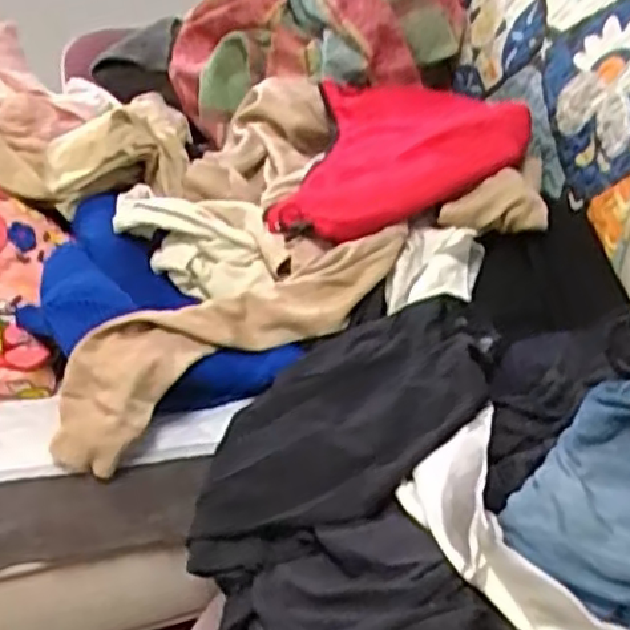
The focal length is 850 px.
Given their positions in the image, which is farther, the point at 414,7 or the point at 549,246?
the point at 414,7

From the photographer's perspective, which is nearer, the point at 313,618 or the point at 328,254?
the point at 313,618

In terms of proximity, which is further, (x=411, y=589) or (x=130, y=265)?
(x=130, y=265)

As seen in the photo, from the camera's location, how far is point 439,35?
114.8 centimetres

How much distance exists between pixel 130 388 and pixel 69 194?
36.9 cm

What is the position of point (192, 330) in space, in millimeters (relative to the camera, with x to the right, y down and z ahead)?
(-120, 15, 829)

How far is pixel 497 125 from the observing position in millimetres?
957

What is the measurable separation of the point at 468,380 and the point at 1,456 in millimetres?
431

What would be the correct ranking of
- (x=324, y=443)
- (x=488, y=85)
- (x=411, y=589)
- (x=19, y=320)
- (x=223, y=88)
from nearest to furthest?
(x=411, y=589), (x=324, y=443), (x=19, y=320), (x=488, y=85), (x=223, y=88)

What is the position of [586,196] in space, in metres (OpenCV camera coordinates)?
(0.306, -0.134, 0.960)

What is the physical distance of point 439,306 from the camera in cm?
81.4

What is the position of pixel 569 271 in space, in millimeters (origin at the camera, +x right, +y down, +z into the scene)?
(275, -47, 919)

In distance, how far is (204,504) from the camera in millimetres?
731

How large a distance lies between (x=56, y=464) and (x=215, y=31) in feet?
2.756

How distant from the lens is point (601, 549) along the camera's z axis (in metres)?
0.565

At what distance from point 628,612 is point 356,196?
531 mm

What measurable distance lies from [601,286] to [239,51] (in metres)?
0.698

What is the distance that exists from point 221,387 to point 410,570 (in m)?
0.282

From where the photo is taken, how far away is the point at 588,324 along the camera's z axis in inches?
34.35

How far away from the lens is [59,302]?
0.826 metres

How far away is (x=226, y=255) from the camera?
0.928 meters

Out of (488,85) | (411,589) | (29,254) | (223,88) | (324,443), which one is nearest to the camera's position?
(411,589)

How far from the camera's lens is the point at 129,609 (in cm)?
78.1
